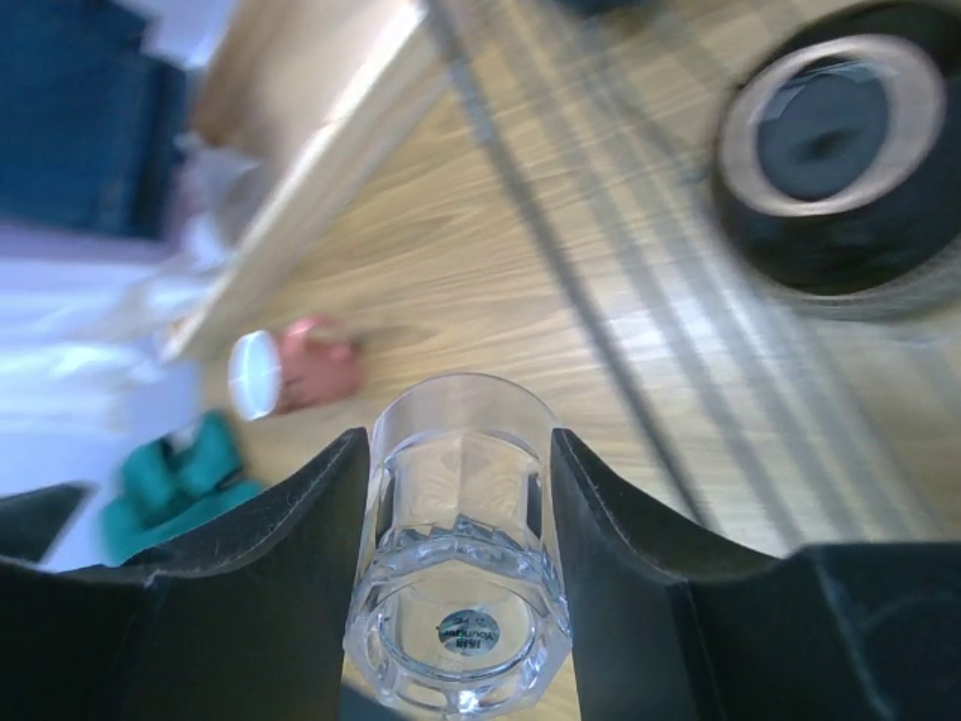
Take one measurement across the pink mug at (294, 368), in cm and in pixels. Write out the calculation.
Physical size ≈ 6.3 cm
Endpoints: (285, 329), (303, 407)
Size in the image = sqrt((303 - 285)^2 + (407 - 329)^2) = 80 px
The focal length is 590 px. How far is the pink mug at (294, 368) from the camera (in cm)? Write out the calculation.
Depth = focal length * physical size / size in the image = 590 * 6.3 / 80 = 46.5 cm
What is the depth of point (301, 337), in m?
0.453
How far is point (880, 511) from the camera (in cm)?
24.2
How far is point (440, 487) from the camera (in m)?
0.134
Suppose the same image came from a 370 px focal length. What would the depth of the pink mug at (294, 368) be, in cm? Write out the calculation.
Depth = focal length * physical size / size in the image = 370 * 6.3 / 80 = 29.1 cm
